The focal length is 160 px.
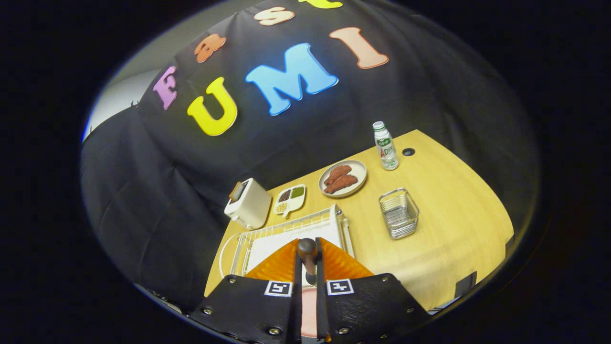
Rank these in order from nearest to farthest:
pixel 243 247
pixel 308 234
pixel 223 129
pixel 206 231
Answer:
pixel 308 234, pixel 243 247, pixel 223 129, pixel 206 231

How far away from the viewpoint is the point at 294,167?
2.692 feet

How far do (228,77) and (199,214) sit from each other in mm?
1030

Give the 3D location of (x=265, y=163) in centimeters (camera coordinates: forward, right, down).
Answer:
(80.9, -24.3, -9.2)

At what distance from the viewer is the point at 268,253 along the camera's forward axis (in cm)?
47.0

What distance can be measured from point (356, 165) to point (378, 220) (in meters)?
0.301

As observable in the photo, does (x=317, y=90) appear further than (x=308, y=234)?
Yes

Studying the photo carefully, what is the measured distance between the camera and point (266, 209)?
0.676 meters

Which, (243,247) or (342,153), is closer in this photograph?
(243,247)

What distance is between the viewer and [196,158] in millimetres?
791

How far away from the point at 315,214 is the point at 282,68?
2.280 feet

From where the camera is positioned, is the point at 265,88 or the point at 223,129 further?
the point at 223,129

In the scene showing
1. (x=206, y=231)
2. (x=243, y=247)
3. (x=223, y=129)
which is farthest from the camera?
(x=206, y=231)

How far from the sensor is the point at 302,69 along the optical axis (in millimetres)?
525

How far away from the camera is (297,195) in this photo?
2.199 ft

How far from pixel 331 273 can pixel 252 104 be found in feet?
2.536

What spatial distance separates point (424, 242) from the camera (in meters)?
0.269

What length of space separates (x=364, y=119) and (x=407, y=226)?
0.574 m

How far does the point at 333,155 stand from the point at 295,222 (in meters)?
0.451

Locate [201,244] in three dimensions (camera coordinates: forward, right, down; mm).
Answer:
(811, -777, 542)

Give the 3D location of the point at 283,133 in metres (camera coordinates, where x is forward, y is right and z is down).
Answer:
(0.712, -0.131, -0.247)

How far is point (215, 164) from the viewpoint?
32.06 inches

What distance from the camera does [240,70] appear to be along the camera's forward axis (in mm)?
513
